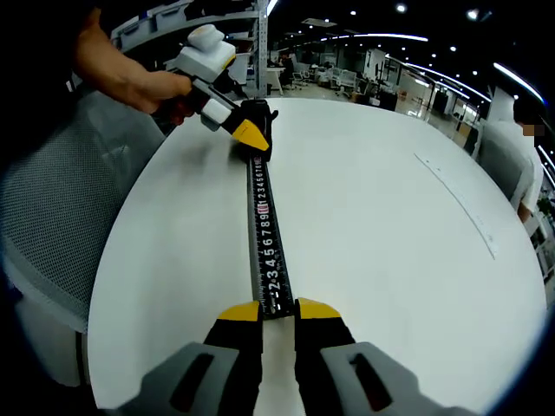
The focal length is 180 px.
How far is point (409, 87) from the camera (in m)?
3.492
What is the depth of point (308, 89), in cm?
413.4
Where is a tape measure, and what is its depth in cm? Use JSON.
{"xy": [269, 269], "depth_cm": 13.4}
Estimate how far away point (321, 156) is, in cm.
28.6
